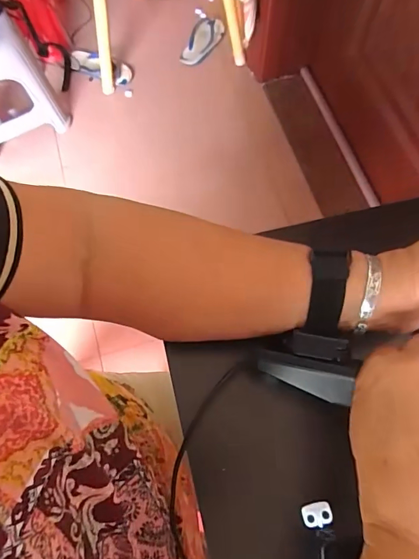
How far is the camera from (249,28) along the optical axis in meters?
1.223

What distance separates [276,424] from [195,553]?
0.169m

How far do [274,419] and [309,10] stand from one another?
4.549 ft

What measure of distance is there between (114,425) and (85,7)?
167.6 centimetres

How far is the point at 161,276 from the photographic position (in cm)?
27.1

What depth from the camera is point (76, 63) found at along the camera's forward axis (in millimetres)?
1416

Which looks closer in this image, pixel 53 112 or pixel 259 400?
pixel 259 400

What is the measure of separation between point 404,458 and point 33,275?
0.785 feet

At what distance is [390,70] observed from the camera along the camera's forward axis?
101.7 cm

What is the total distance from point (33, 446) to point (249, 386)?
16.2cm

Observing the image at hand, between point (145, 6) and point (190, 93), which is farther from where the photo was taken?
point (145, 6)

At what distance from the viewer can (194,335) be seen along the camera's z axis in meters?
0.297

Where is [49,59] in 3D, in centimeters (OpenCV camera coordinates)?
(-54.8, -75.4, 142.3)

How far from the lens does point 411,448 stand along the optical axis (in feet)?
0.680

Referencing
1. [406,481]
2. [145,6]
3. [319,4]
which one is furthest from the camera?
[145,6]

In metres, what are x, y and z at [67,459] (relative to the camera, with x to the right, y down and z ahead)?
(-0.080, 0.101, 0.233)

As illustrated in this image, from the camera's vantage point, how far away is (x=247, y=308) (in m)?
0.273

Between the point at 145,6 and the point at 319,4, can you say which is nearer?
the point at 319,4

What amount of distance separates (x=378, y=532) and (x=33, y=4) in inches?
64.66

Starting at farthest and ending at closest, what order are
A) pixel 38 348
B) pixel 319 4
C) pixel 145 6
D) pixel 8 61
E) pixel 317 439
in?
pixel 145 6, pixel 319 4, pixel 8 61, pixel 317 439, pixel 38 348

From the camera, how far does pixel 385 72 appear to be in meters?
1.035

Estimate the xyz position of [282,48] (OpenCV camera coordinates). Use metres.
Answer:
(0.250, -0.794, 1.424)

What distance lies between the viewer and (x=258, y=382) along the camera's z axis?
32.3 cm
